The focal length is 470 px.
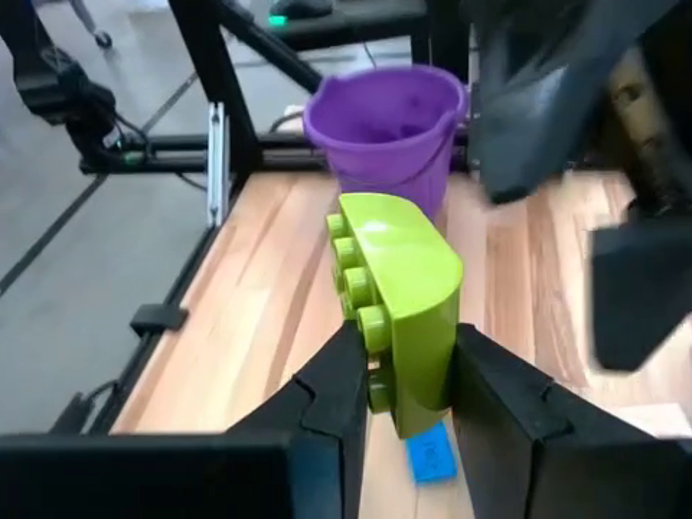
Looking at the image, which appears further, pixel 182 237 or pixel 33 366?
pixel 182 237

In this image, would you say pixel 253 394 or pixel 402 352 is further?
pixel 253 394

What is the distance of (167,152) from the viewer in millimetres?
730

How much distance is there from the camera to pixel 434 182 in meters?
0.477

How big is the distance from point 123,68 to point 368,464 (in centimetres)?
371.0

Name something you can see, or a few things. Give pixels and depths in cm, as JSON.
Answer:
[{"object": "lime-green studded block", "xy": [397, 294], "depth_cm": 8.9}]

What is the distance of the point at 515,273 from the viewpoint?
0.464m

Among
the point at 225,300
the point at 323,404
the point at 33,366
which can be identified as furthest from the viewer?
the point at 33,366

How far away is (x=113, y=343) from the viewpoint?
5.317 ft

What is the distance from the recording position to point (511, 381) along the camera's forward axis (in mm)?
74

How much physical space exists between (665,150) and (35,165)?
3080mm

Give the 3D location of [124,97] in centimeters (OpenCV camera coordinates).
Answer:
(-139.3, -102.3, 300.2)

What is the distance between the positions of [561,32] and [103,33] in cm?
429.1

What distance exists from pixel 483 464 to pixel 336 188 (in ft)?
1.809

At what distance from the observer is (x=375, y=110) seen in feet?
1.788

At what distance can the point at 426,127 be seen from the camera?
53.8 cm

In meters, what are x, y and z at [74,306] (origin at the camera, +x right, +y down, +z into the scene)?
(-1.011, 0.175, 1.780)

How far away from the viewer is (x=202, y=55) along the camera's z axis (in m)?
0.551
